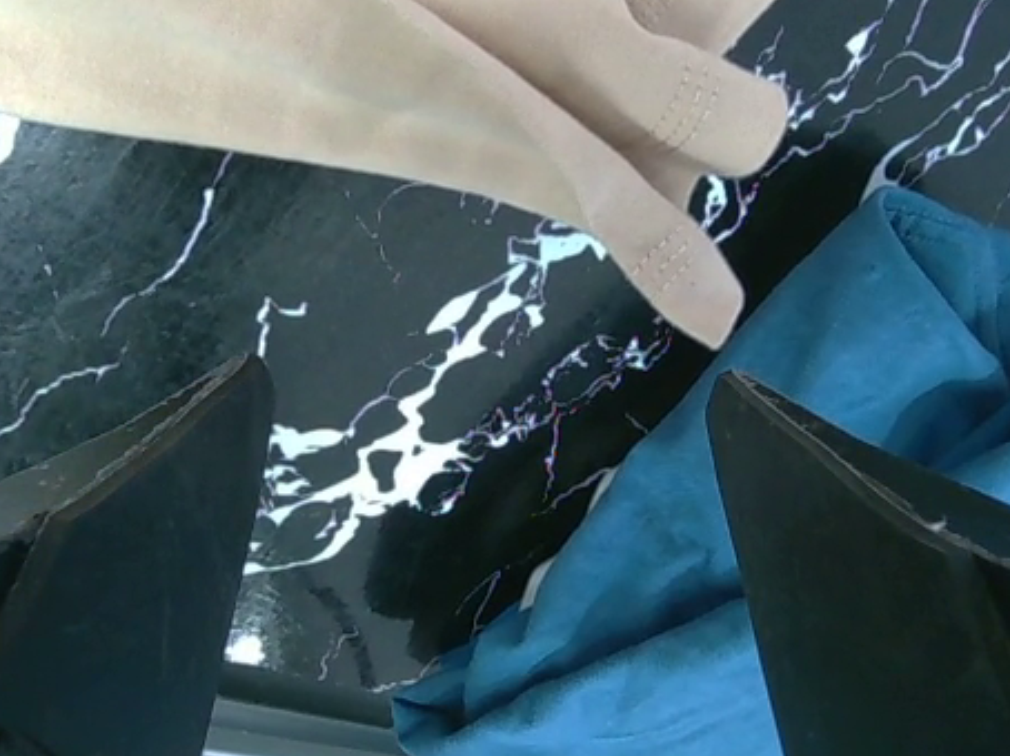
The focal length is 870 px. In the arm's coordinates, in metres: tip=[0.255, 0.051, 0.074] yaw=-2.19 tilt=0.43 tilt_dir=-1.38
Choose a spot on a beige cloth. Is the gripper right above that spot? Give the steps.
Beige cloth: at (377, 3)
Spot straight below the gripper: (396, 212)
Error right in the image: about -0.008 m
Error up in the image: about 0.058 m
Image right, in the arm's axes = (cos(yaw), sin(yaw)) = (cos(-2.19), sin(-2.19)) = (-0.580, -0.814)
Image up, in the arm's axes = (-sin(yaw), cos(yaw)) = (0.814, -0.580)
Move = error right * image right + error up * image up = -0.008 * (-0.580, -0.814) + 0.058 * (0.814, -0.580) = (0.052, -0.027) m
Target = tip + move = (0.255, 0.051) + (0.052, -0.027) = (0.307, 0.024) m
Distance to move = sqrt(0.052^2 + (-0.027)^2) = 0.059 m
Lined up (within 0.02 m)? 0.059 >= 0.02, so no
